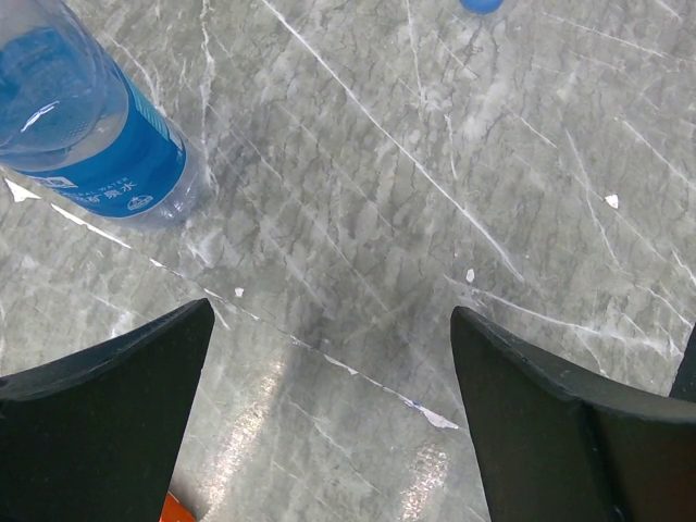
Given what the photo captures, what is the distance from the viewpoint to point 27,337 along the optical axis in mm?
257

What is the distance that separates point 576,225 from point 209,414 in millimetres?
253

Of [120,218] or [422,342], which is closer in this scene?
[120,218]

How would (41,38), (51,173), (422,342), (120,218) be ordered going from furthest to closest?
(422,342)
(120,218)
(51,173)
(41,38)

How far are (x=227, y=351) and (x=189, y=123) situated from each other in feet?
0.505

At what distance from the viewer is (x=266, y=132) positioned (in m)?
0.283

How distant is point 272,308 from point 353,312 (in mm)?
50

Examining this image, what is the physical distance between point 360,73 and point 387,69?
1.9cm

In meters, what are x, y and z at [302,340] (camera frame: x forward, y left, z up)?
(0.255, 0.026, -0.046)

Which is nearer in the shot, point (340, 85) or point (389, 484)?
point (389, 484)

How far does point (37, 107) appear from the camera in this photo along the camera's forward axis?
14.1 centimetres

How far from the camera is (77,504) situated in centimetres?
7.6

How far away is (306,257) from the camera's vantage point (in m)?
0.266

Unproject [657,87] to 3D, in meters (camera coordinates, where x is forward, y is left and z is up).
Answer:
(0.288, -0.212, 0.120)

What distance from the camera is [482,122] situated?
0.283 meters

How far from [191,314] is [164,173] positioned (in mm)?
114

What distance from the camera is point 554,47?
0.294 m

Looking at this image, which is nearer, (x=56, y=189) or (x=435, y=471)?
(x=56, y=189)

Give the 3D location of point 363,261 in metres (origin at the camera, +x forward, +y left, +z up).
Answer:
(0.265, -0.011, 0.001)

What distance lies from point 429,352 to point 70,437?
0.206 metres

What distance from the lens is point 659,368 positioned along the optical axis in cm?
25.1

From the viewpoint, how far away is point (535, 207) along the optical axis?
0.889ft

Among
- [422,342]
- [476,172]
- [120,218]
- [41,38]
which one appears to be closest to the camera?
[41,38]
